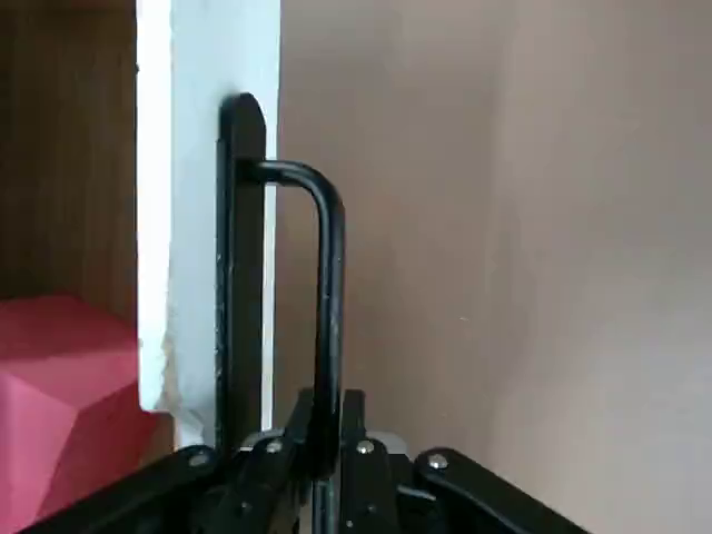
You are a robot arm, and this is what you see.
The vector from point <388, 328> to the dark bar handle at <330, 288> has a length of 16.4 centimeters.
Seen from the camera, the dark bar handle at <330, 288> lies at a depth of 12.5 centimeters.
In terms of distance to the camera, between point <178, 42> and point <622, 23> the larger belongs to point <622, 23>.
Point <388, 328> appears at a camera distance of 28.4 centimeters.
Point <345, 56> lies at roughly 27.2 centimeters from the camera.
In this image, the depth of point <516, 166> is roughly 26.4 centimeters.
Along the camera's viewing axis, point <597, 484> is 27.3 centimeters out.
